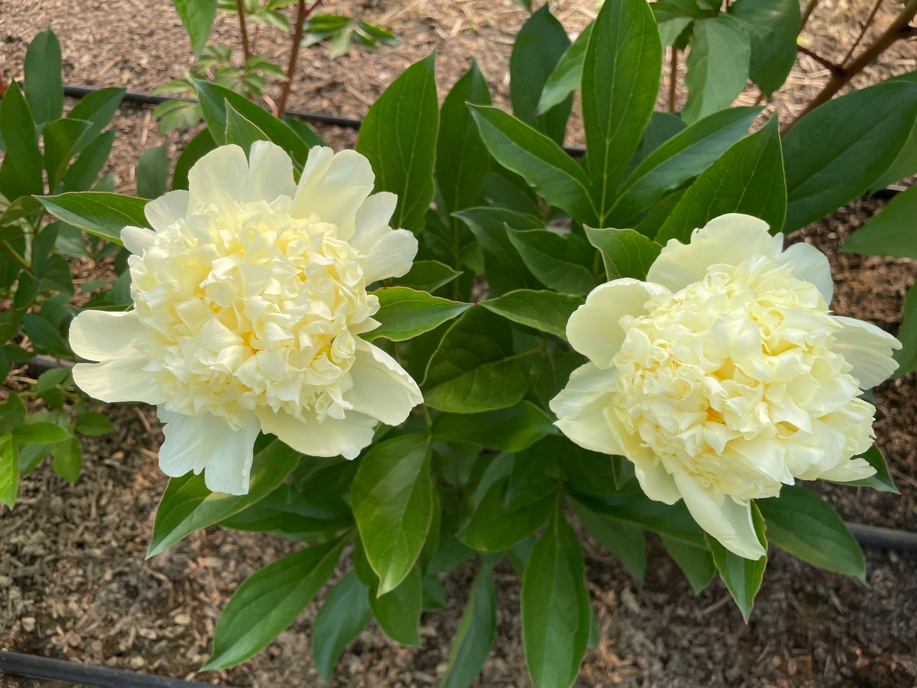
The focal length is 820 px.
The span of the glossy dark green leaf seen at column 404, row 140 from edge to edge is 4.1 centimeters.
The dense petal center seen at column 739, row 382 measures 10.6 centimeters across.
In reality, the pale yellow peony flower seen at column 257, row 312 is 15.5 centimeters wide.
